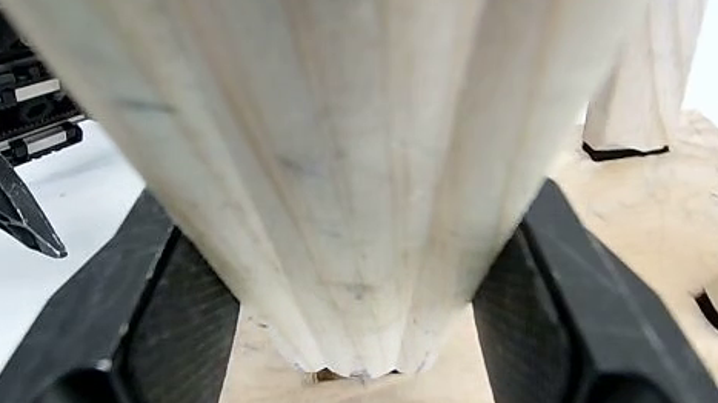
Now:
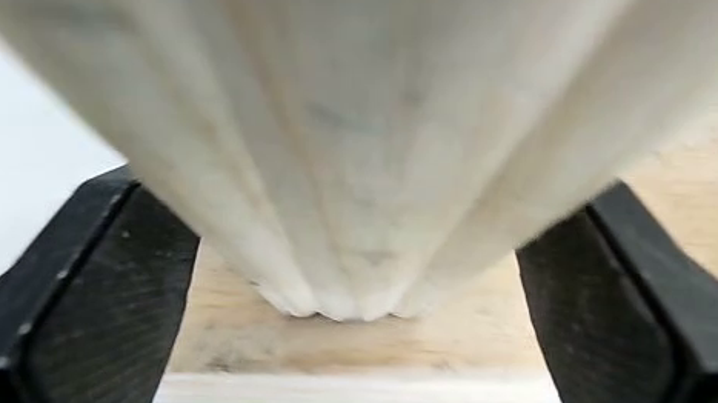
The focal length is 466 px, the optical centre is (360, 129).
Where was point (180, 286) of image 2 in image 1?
on the gripper
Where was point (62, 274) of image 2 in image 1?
on the gripper
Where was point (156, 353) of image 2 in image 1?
on the gripper
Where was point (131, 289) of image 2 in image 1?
on the gripper
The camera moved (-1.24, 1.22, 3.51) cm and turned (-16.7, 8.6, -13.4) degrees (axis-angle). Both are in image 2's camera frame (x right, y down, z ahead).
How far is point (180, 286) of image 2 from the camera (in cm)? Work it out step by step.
In image 1: it moves with the camera, so can't triangulate
Depth ≈ 7.8 cm
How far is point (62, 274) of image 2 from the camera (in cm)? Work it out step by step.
In image 1: it moves with the camera, so can't triangulate
Depth ≈ 5.7 cm
